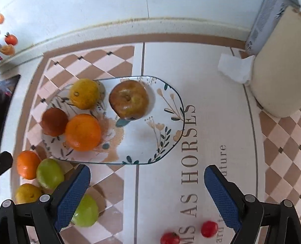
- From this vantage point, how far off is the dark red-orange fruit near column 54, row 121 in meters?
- approx. 0.225 m
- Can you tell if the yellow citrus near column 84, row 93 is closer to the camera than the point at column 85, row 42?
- yes
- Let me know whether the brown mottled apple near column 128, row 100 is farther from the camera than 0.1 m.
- yes
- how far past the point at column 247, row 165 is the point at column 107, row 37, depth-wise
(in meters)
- approx. 0.119 m
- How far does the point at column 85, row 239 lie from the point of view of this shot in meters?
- approx. 0.202 m
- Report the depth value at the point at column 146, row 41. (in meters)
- approx. 0.337 m
